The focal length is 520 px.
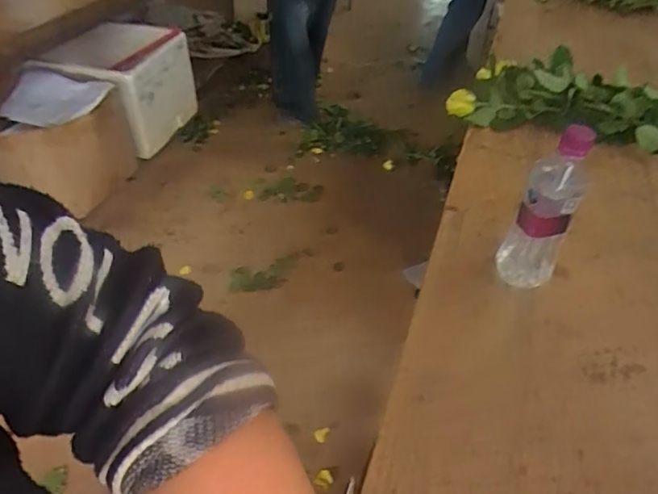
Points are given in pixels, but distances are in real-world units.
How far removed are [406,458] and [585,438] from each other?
0.17 m

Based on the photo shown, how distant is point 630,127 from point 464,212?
370mm

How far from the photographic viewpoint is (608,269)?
656mm

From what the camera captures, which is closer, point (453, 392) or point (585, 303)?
point (453, 392)

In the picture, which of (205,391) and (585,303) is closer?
(205,391)

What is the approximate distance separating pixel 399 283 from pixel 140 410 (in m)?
1.39

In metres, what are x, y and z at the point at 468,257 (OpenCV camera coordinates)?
(0.178, 0.013, 0.664)

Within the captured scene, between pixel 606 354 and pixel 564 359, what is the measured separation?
48mm

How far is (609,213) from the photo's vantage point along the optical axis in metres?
0.72

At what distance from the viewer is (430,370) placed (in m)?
0.54

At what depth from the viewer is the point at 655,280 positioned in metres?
0.64

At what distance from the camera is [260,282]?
75.14 inches

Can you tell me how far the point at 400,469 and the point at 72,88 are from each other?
2.16 metres

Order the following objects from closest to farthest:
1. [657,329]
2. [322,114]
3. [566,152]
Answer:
1. [566,152]
2. [657,329]
3. [322,114]

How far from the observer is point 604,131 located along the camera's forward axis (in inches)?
33.57

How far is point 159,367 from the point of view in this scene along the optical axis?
230mm

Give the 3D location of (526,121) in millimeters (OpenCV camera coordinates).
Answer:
(329, -208, 863)

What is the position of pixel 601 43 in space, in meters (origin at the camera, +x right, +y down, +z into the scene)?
(0.569, -0.425, 1.085)

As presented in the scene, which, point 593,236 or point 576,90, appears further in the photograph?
point 576,90

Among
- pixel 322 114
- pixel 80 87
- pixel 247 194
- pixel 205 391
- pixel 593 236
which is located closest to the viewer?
pixel 205 391

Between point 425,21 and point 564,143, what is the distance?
67.17 inches

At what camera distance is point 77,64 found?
6.837 feet

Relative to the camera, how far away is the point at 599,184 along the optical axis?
2.522 feet
